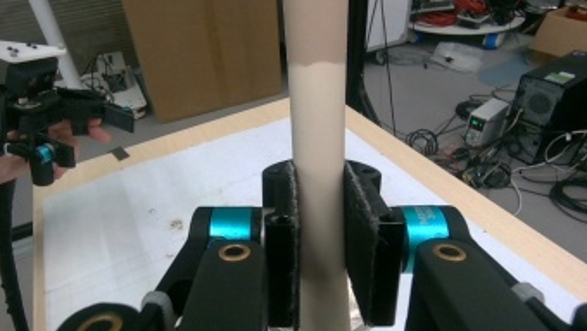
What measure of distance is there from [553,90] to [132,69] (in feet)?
7.398

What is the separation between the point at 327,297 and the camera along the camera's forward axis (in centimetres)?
10.8

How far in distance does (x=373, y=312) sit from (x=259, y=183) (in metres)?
0.495

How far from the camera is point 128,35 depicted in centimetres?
238.1

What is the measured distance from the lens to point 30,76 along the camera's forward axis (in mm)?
374

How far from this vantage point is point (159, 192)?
22.16 inches

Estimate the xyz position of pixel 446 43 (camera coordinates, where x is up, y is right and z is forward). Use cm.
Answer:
(87.8, 110.1, 277.8)

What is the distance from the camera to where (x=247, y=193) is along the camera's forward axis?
21.71 inches

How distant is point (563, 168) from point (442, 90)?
854 mm

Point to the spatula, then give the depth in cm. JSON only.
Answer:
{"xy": [320, 145], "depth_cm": 9.3}

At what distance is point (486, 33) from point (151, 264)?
2.940 m

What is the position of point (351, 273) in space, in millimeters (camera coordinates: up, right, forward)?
(-27, 14, 93)

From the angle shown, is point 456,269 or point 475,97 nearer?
point 456,269

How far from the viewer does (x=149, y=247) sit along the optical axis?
0.474m

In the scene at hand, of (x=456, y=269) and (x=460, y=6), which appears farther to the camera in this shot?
(x=460, y=6)

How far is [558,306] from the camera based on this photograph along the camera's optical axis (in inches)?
15.30

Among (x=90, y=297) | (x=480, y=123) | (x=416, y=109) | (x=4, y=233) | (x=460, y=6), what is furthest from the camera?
(x=460, y=6)

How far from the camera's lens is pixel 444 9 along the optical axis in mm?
2823
